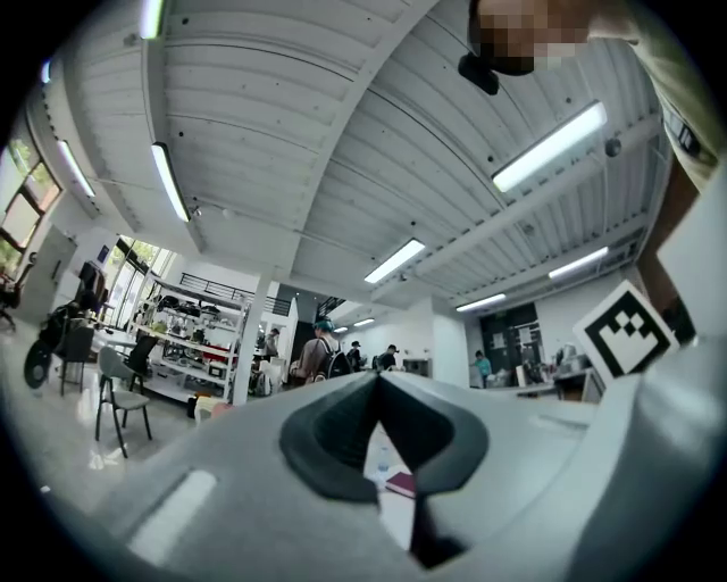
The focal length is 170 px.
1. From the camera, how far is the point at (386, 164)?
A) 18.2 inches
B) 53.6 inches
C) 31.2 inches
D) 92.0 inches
B
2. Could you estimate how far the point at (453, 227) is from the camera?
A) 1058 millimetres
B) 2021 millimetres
B
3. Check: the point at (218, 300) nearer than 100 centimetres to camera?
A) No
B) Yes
A
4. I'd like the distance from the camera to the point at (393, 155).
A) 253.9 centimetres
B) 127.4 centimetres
B
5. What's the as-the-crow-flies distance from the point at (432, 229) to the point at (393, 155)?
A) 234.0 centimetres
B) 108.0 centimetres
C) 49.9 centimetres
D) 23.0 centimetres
B
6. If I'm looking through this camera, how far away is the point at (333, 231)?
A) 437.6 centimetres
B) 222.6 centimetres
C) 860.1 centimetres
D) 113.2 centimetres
B
